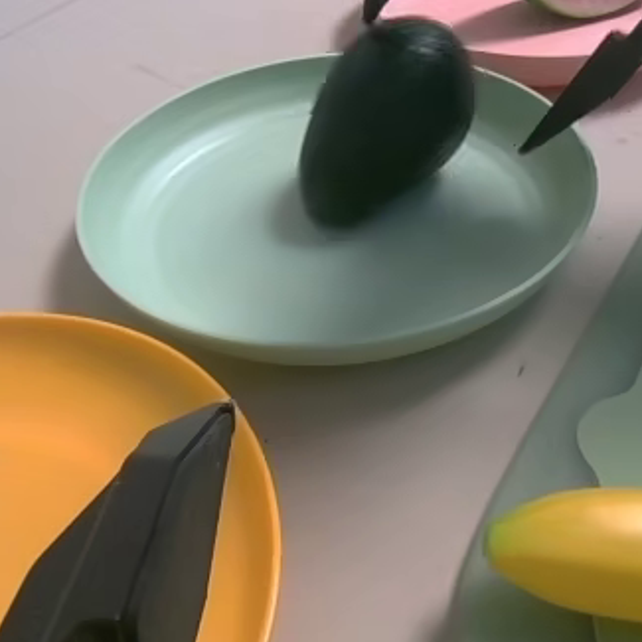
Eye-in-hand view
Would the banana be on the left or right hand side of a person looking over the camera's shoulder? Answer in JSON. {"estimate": "right"}
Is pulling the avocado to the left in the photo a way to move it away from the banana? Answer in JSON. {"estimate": "yes"}
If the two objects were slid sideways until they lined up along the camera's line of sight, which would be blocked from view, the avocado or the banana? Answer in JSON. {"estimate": "the avocado"}
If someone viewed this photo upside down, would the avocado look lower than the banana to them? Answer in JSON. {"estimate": "yes"}
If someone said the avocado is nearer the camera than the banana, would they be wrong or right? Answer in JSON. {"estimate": "wrong"}
